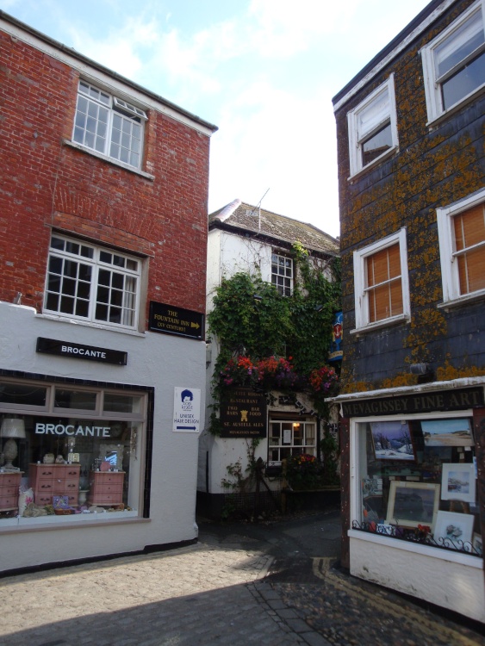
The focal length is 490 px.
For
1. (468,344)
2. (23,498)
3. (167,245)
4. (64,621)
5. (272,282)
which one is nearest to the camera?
(64,621)

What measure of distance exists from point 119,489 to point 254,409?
15.6 ft

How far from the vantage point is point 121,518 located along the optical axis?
8547mm

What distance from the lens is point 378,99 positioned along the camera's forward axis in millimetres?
9117

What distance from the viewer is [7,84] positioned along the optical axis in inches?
333

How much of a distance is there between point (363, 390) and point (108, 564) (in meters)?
4.95

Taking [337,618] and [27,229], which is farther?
[27,229]

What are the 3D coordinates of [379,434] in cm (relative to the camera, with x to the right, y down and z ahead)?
(216, 176, 779)

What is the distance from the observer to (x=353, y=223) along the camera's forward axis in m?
9.12

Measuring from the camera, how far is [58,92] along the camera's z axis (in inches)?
357

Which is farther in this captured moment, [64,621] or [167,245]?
[167,245]

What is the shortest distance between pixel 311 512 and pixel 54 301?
8.17 m

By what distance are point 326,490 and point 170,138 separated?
947 centimetres

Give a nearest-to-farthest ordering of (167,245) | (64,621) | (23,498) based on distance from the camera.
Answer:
(64,621) < (23,498) < (167,245)

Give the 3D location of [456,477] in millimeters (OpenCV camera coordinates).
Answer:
(2811, 2035, 6504)

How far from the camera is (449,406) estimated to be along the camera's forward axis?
21.4 feet

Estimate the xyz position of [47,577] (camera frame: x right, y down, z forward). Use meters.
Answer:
(-2.80, 3.67, 7.12)

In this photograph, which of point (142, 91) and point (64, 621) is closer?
point (64, 621)

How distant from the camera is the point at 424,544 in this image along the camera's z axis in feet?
21.7

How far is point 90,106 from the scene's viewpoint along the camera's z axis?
966cm

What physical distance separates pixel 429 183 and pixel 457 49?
2099 millimetres

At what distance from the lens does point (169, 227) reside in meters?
10.2

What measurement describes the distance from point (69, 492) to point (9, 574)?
147cm
